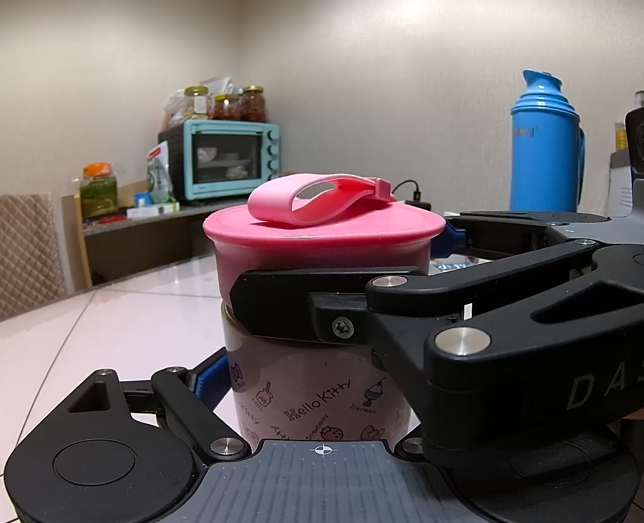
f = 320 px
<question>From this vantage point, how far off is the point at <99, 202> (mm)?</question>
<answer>Relative to the camera, the point at <99, 202> sits at a depth of 888 millimetres.</answer>
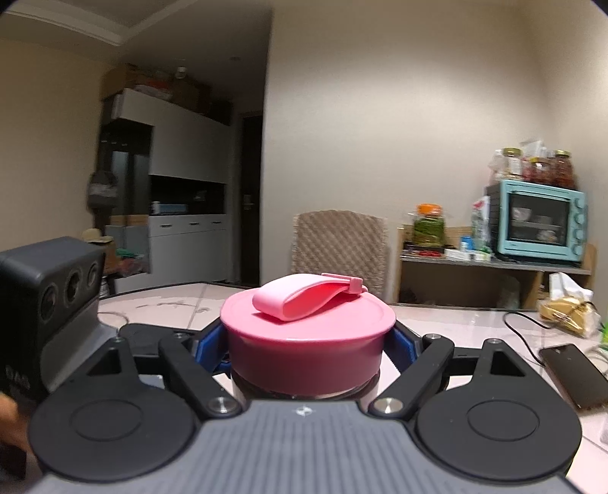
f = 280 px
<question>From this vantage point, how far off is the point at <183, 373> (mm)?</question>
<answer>Relative to the camera, the point at <183, 373> sits at a depth of 69 millimetres.</answer>
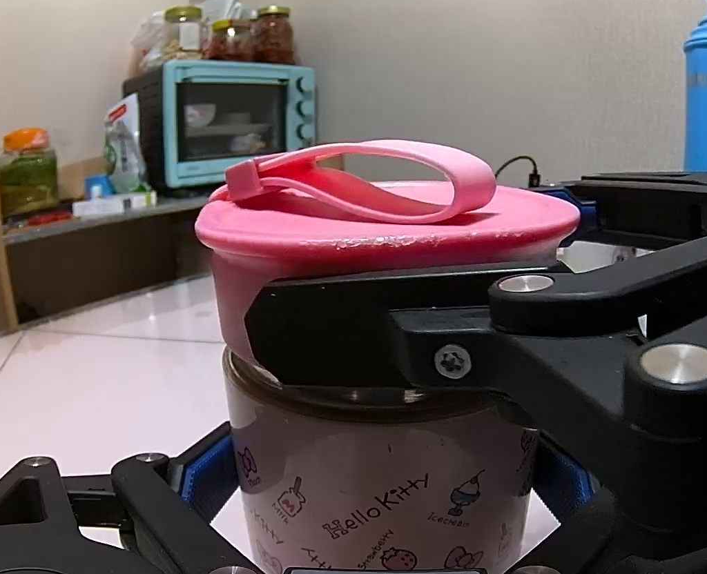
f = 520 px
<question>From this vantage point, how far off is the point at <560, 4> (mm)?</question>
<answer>Relative to the camera, the point at <560, 4> sits at a depth of 865 millimetres.</answer>
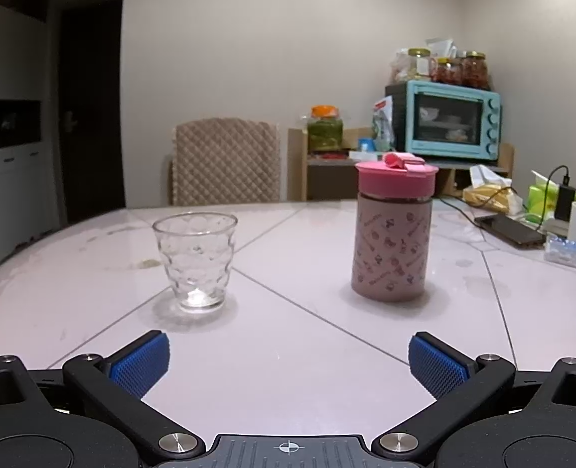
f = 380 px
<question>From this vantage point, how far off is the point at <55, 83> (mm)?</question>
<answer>Relative to the camera, the point at <55, 83> sits at a depth of 2552 millimetres.</answer>
